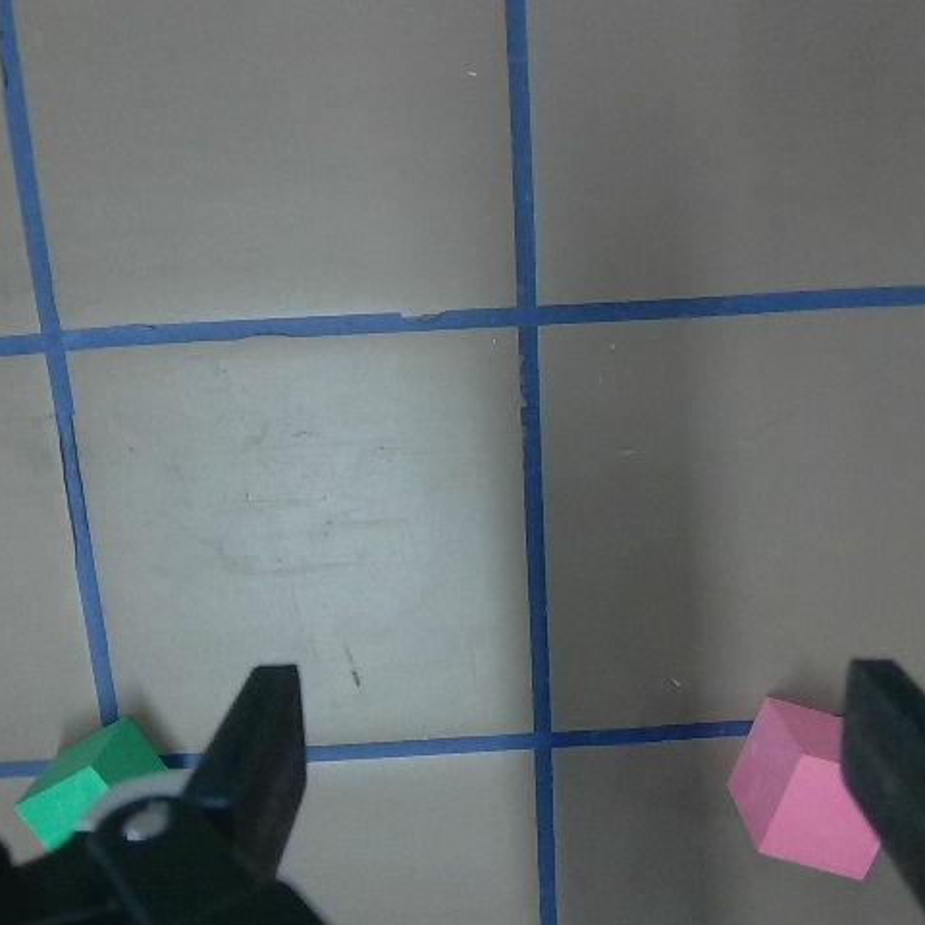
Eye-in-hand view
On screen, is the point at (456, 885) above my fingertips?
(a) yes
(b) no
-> b
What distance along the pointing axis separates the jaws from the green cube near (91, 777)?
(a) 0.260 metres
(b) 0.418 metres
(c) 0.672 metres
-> a
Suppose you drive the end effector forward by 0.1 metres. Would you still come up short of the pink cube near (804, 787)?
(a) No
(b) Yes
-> b
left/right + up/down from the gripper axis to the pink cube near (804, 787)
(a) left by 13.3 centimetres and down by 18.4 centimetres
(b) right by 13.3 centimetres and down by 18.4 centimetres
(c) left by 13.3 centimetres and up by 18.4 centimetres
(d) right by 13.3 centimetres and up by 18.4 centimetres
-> b
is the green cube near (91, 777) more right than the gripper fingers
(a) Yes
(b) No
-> b
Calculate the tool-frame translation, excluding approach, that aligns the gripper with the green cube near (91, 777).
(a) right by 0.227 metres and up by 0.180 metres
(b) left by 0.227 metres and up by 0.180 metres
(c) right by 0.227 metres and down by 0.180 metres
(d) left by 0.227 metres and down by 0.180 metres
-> d
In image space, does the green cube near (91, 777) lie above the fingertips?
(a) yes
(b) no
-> b
